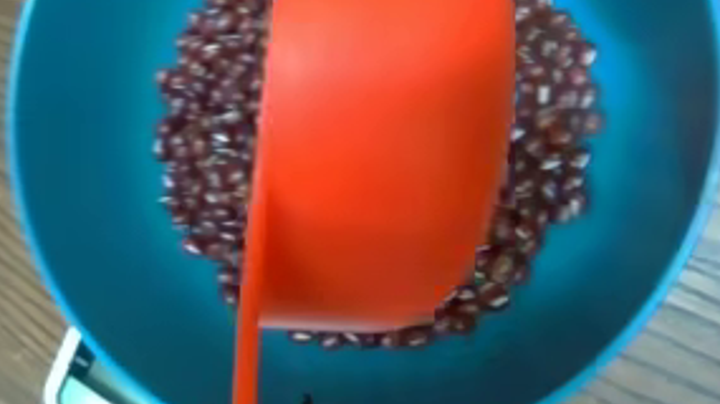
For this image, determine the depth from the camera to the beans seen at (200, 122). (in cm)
24.2 cm.
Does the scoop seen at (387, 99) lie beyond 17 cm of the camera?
No.
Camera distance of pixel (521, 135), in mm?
226 mm.
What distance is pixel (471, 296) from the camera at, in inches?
9.0 in.
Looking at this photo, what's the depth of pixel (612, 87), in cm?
22.0 cm.
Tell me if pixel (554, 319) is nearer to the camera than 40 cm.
Yes.
